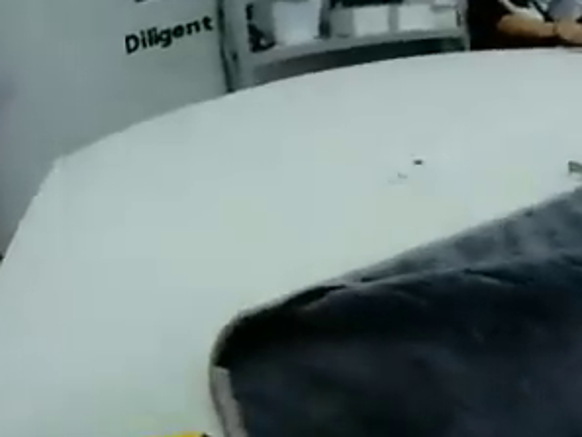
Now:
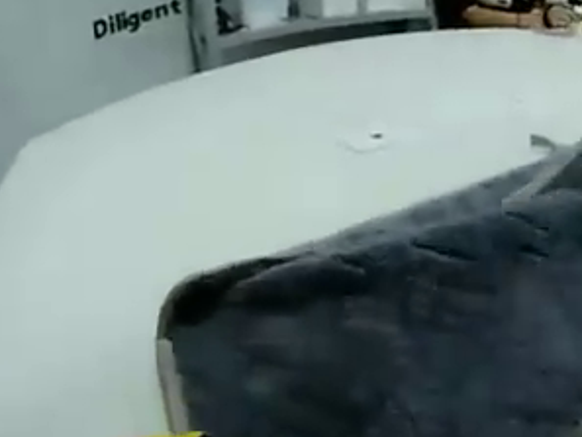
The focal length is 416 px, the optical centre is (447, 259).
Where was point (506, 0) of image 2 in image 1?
[537, 19]
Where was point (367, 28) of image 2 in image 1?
[400, 47]
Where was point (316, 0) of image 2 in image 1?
[347, 19]
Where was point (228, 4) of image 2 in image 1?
[260, 22]
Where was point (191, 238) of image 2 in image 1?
[238, 260]
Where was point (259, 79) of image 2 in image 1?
[297, 100]
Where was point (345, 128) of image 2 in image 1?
[387, 152]
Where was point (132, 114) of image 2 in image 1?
[169, 132]
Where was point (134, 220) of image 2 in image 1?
[178, 240]
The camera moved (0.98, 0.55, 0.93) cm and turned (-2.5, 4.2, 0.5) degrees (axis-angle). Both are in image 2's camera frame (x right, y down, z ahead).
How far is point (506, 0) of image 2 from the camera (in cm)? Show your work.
In image 1: (537, 19)
Lens distortion: too large to triangulate
Depth: about 139.3 cm
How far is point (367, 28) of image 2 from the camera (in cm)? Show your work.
In image 1: (400, 47)
Lens distortion: too large to triangulate
Depth: about 242.6 cm
